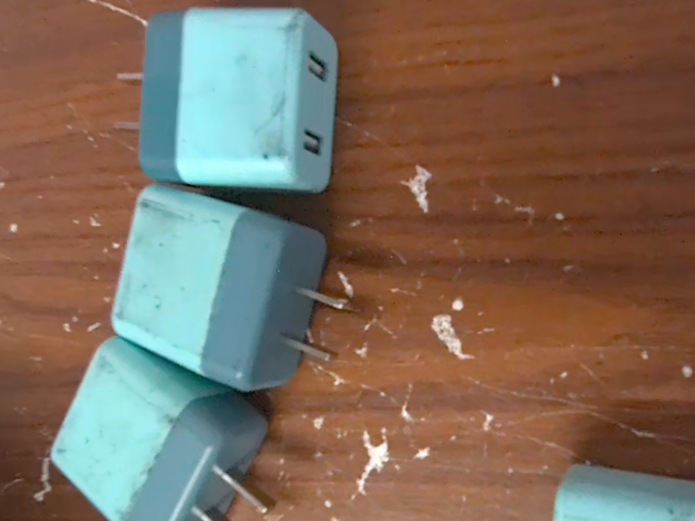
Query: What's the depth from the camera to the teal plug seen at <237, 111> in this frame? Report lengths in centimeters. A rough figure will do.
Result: about 17 centimeters
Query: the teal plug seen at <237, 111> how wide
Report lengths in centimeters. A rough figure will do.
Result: about 5 centimeters
